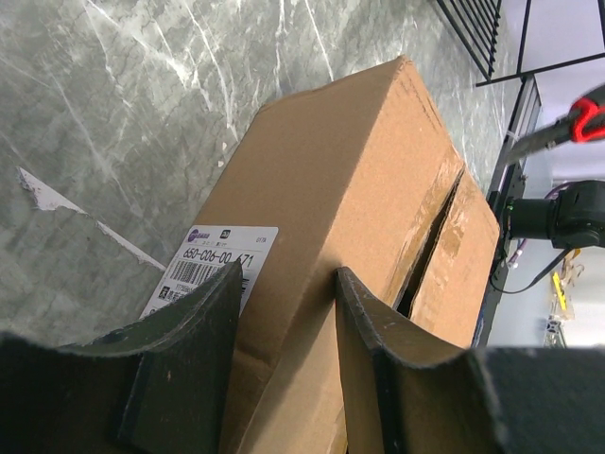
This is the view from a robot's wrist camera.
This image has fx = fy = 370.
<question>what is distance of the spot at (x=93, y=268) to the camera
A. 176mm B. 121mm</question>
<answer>A.</answer>
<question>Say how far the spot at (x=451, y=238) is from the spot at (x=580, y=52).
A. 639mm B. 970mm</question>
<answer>A.</answer>
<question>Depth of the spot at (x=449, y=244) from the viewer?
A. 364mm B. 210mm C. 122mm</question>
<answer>B.</answer>
